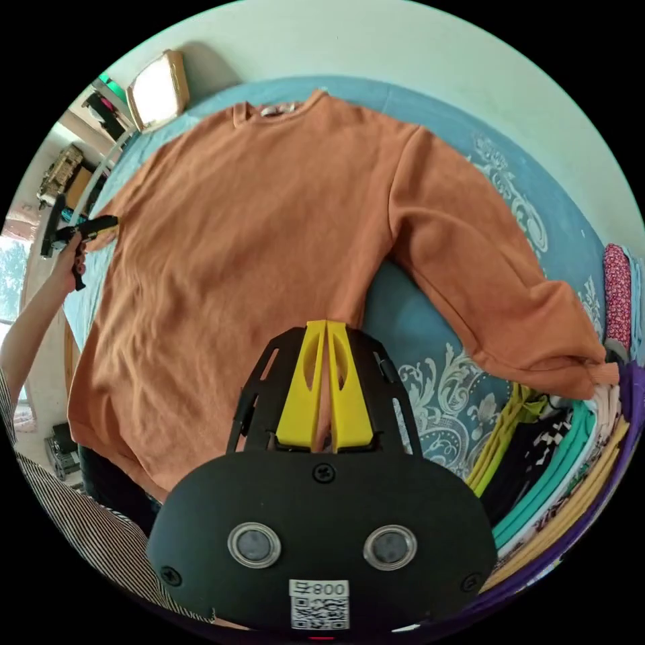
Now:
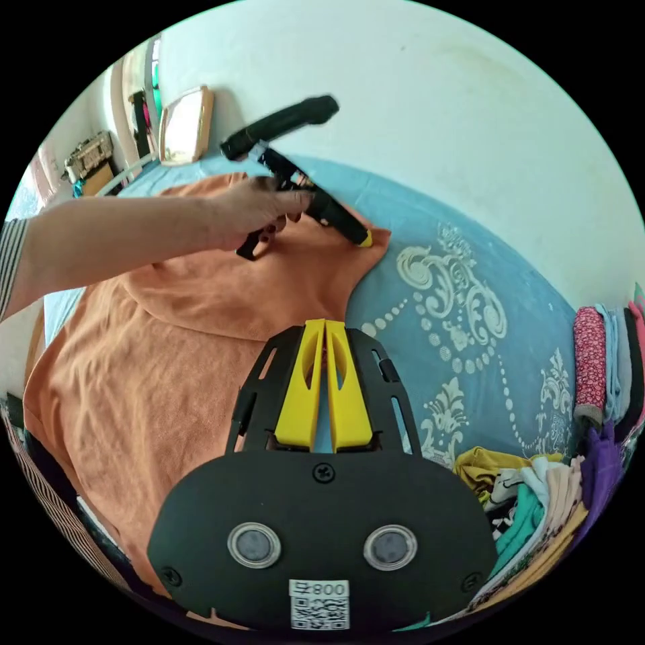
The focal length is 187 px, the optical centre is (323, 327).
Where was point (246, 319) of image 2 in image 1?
[306, 232]
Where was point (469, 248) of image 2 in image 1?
[505, 160]
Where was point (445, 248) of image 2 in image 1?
[483, 158]
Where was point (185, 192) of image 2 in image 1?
[182, 142]
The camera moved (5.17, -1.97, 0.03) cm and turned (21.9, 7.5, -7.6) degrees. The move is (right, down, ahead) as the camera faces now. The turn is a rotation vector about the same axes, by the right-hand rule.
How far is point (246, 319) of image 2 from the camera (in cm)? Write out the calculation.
In image 1: (306, 232)
Lens distortion: too large to triangulate
Estimated depth ≈ 20.2 cm
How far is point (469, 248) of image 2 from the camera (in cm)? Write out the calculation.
In image 1: (505, 160)
Lens distortion: too large to triangulate
Estimated depth ≈ 30.9 cm
